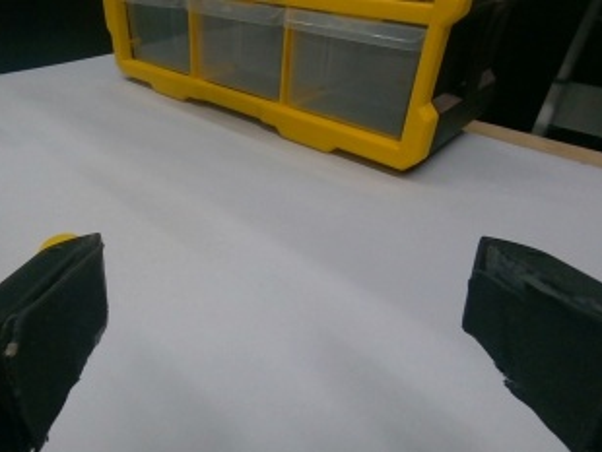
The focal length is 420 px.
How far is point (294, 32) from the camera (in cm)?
34.5
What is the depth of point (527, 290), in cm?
7.2
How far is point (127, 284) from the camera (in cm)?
22.7
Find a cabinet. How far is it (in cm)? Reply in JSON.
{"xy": [288, 66], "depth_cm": 36.5}
